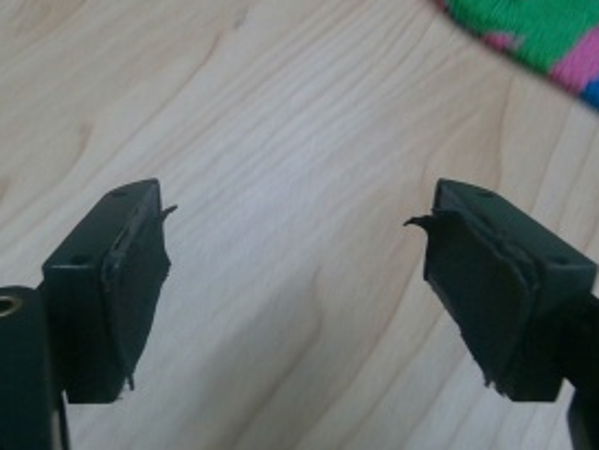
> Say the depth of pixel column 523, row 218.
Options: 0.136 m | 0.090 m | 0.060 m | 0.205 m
0.090 m
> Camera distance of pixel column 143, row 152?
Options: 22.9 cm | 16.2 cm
16.2 cm
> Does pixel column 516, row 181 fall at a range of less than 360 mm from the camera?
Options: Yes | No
Yes
